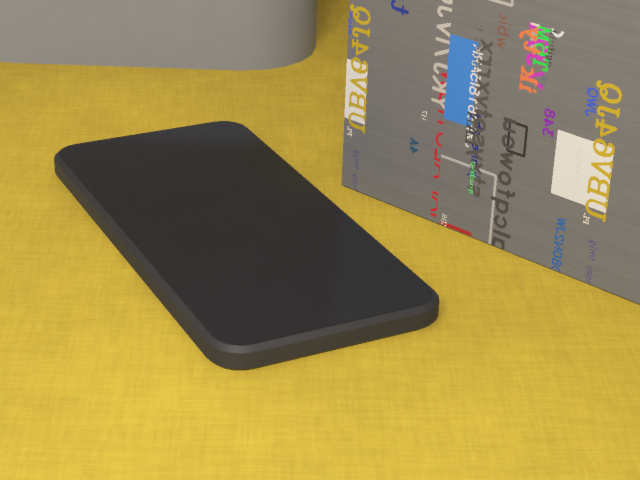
How far from the camera would you say the phone at (242, 245) is in inches?
18.5 inches.

Judge whether the point at (483, 134) lies more than 8.9 inches away from the camera. Reply YES or NO.
YES.

How far does the point at (535, 134) lie from the point of view of this shot in inches?
18.4 inches.

Can you tell how far the point at (614, 160) is from the camera in inches?
17.7 inches.

does the point at (487, 381) sit further than 9 inches away from the lens
Reply YES or NO.
YES.

